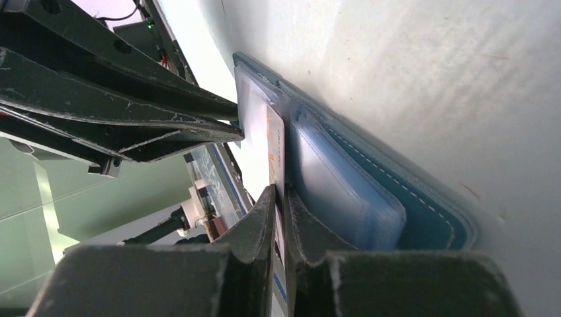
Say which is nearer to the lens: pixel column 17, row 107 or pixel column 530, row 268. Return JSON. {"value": "pixel column 530, row 268"}
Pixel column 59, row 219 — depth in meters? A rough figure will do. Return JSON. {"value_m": 1.64}
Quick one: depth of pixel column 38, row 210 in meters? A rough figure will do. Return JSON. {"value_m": 1.52}
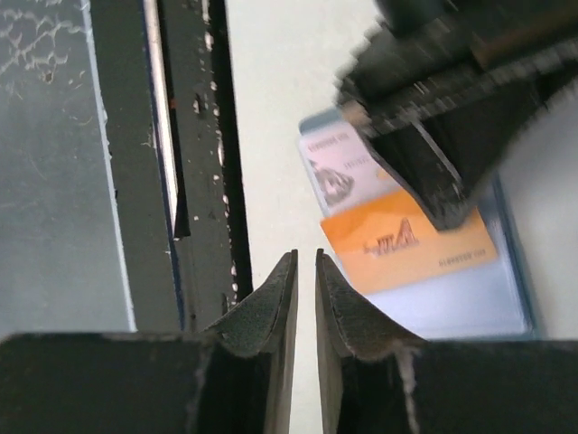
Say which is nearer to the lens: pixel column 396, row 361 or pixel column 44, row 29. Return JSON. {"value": "pixel column 396, row 361"}
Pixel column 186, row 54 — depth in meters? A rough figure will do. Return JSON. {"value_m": 0.29}
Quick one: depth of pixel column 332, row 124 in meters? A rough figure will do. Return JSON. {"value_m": 0.22}
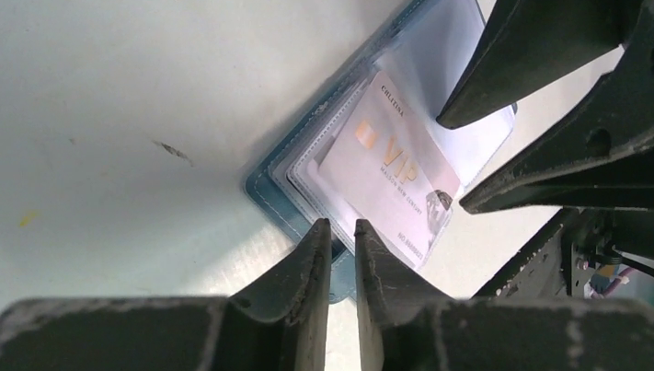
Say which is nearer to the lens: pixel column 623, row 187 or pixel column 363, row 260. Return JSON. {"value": "pixel column 363, row 260"}
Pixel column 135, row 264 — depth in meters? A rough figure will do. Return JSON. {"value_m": 0.13}
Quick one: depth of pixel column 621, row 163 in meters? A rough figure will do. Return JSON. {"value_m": 0.13}
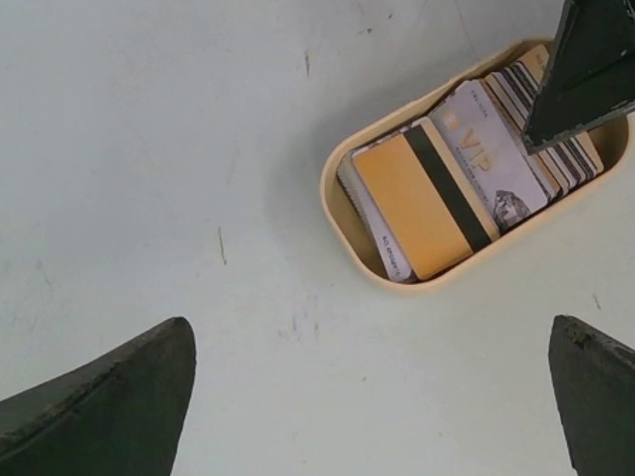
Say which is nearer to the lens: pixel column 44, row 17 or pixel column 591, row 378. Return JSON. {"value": "pixel column 591, row 378"}
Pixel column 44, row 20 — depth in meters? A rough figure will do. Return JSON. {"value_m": 0.46}
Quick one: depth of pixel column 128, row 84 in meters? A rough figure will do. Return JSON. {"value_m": 0.44}
